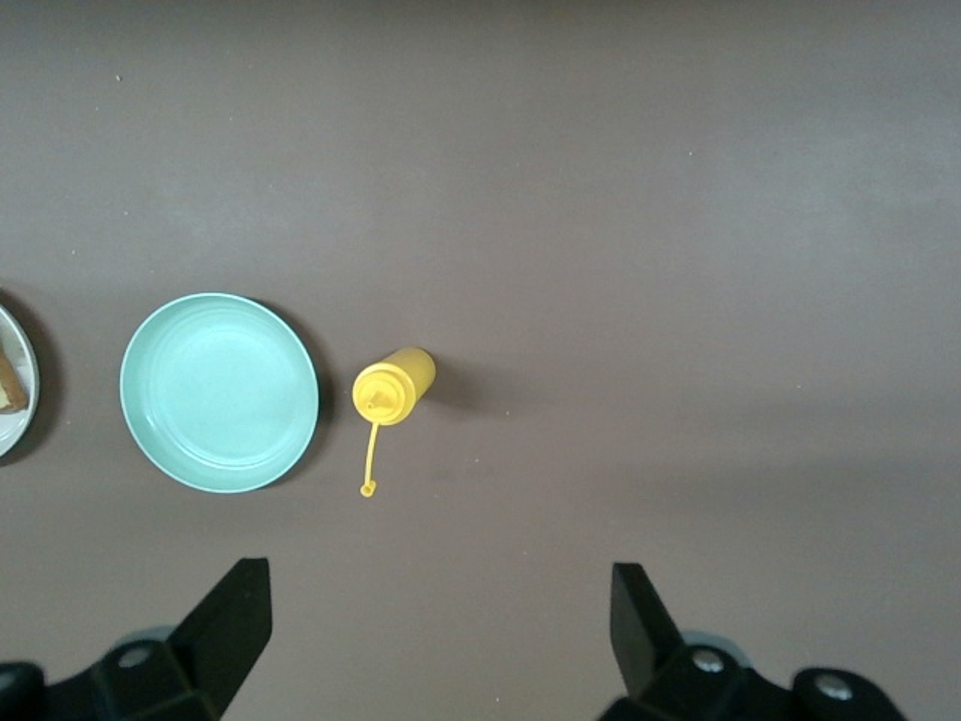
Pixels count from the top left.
remaining stroke from fingertips to the yellow bottle - 266 millimetres.
required lateral move for the yellow bottle - Left.
